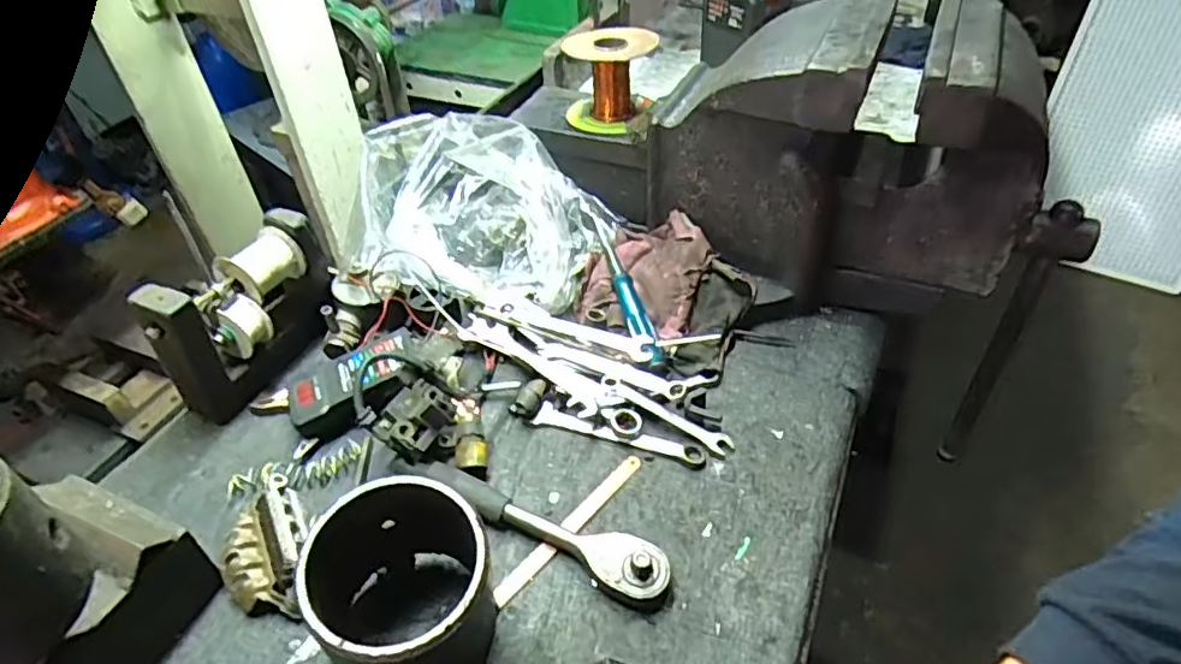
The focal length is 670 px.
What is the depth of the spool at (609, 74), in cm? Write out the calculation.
Opposite edges: (609, 27), (609, 134)
Real size across the view ≈ 11.3 cm
Apparent size = 134 - 27 = 107 px
Depth = focal length · real size / apparent size = 670 · 11.3 / 107 = 70.8 cm
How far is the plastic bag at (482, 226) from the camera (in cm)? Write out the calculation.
Opposite edges: (361, 178), (617, 223)
Real size across the view ≈ 28.3 cm
Apparent size = √((617 - 361)² + (223 - 178)²) = 260 px
Depth = focal length · real size / apparent size = 670 · 28.3 / 260 = 72.9 cm
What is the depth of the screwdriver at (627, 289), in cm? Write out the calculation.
Opposite edges: (591, 213), (656, 366)
Real size across the view ≈ 16.6 cm
Apparent size = √((656 - 591)² + (366 - 213)²) = 166 px
Depth = focal length · real size / apparent size = 670 · 16.6 / 166 = 67.0 cm
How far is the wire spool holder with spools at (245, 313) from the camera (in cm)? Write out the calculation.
Opposite edges: (157, 359), (326, 259)
Real size across the view ≈ 18.1 cm
Apparent size = √((326 - 157)² + (359 - 259)²) = 196 px
Depth = focal length · real size / apparent size = 670 · 18.1 / 196 = 61.9 cm
